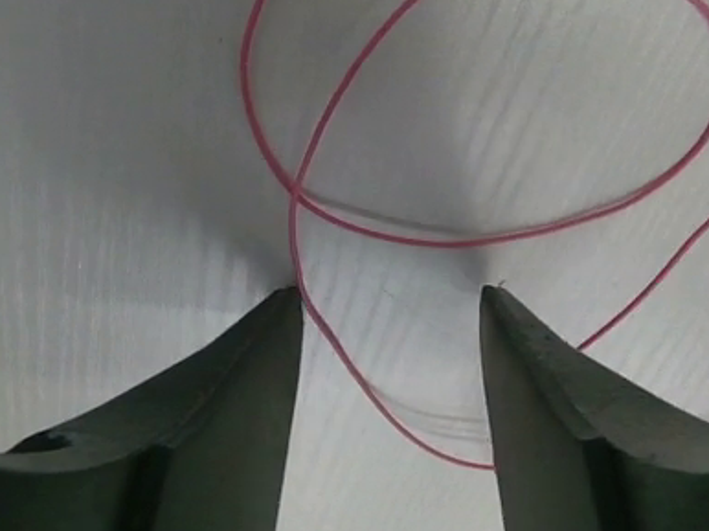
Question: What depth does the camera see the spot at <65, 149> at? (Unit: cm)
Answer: 13.0

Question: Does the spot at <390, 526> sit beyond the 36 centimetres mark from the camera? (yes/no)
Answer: No.

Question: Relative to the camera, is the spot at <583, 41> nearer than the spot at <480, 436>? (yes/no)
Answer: Yes.

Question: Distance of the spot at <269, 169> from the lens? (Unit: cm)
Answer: 13.6

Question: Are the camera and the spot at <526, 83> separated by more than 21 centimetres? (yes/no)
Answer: No.

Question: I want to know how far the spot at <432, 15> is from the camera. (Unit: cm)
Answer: 12.1

